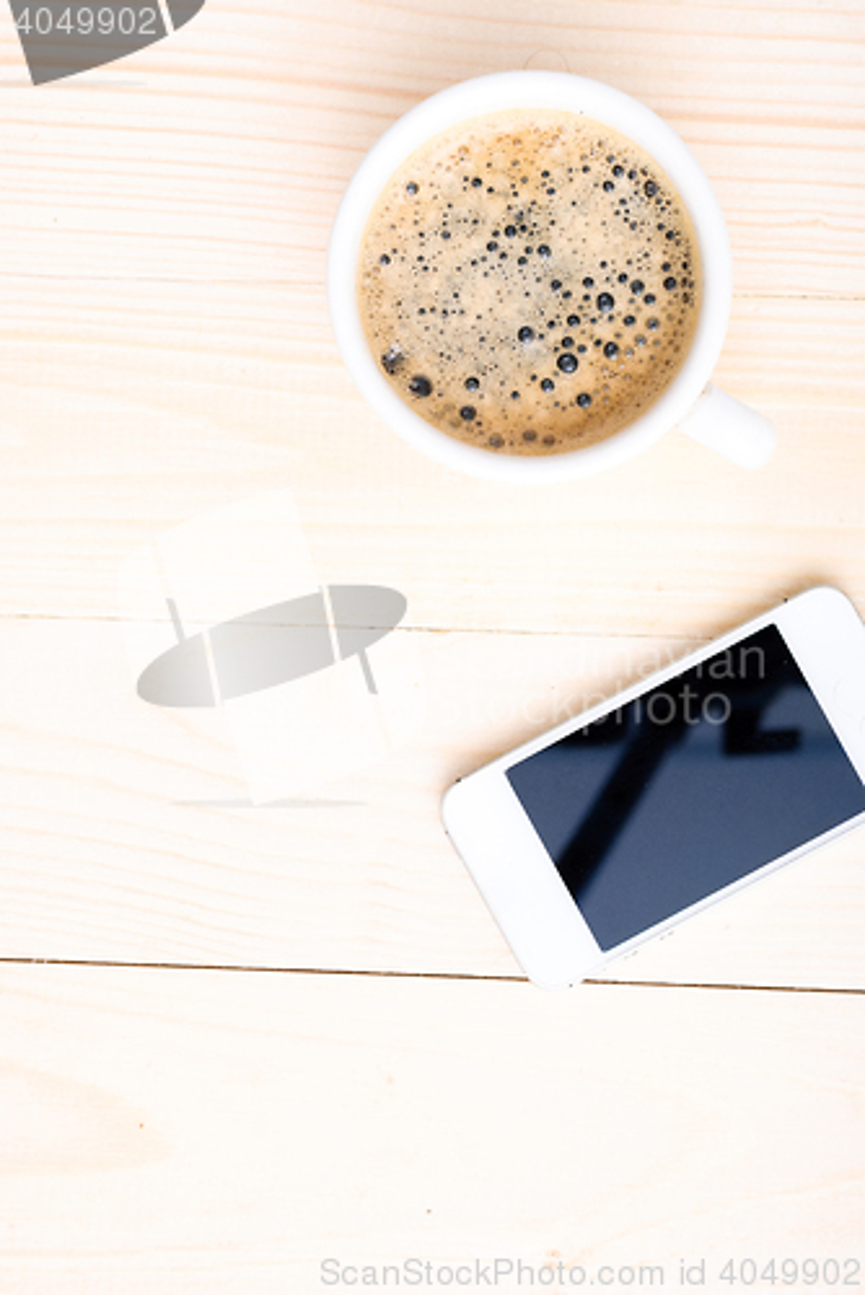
Q: Planning a pinch grasp on the white coffee cup @ (710, 322): how wide is it in cm?
A: roughly 9.6 centimeters
Q: Where along the depth axis is the white coffee cup @ (710, 322), counting from the camera in cm?
A: Estimated at 36.8 centimeters.
Q: The coffee with foam @ (529, 281) is how far from the camera in cm?
A: It's about 39.0 centimeters away.
Q: Do you know how wide the coffee with foam @ (529, 281) is in cm?
A: It's about 8.4 centimeters across.
Q: Work out how far the coffee with foam @ (529, 281) is from the cup handle @ (731, 428). In cm, please.
A: Approximately 6.2 centimeters.
